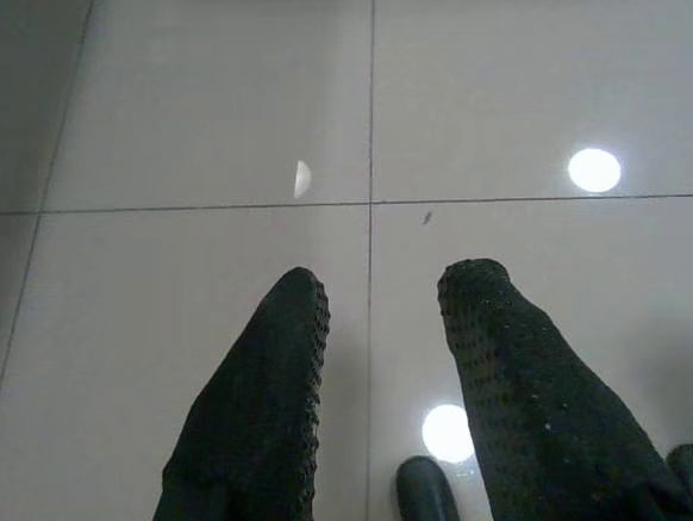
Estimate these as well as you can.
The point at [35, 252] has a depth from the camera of 34.1 inches.
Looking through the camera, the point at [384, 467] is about 26.5 inches away.
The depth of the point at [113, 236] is 33.5 inches.
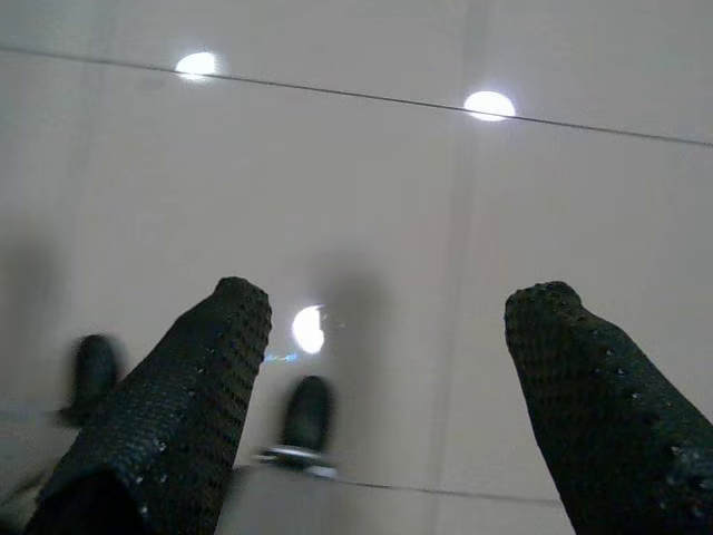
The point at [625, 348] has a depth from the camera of 2.8 inches.
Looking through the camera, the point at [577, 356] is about 2.9 inches away.
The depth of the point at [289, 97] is 27.7 inches.
